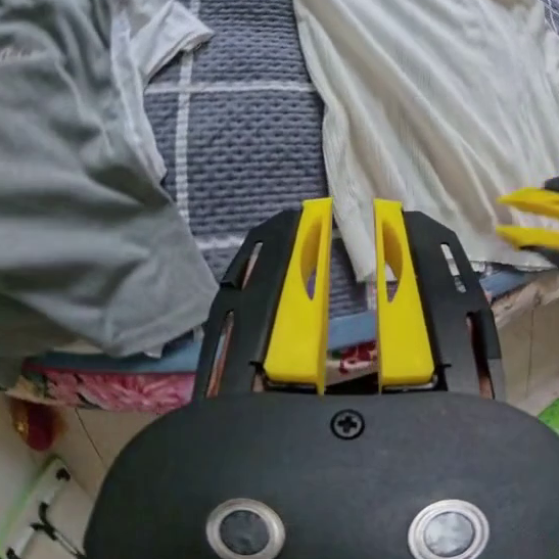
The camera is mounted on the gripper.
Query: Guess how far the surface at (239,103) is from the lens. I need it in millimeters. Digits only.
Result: 263
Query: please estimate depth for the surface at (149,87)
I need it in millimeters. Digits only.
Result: 248
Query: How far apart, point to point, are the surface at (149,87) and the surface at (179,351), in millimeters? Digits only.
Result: 272
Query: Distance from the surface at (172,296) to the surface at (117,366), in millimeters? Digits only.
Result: 115
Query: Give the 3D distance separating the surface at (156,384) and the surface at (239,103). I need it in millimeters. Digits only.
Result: 318
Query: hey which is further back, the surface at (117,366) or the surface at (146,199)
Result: surface at (117,366)
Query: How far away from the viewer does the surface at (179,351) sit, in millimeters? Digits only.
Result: 300
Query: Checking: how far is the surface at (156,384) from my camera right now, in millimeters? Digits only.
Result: 317
